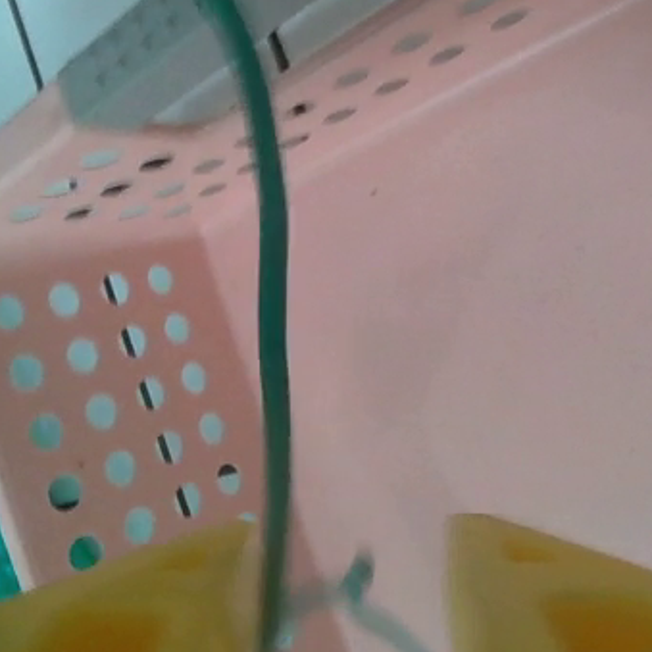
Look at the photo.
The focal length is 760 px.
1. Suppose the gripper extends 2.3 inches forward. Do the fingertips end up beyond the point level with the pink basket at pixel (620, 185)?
Nope
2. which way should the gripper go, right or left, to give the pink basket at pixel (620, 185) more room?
Left
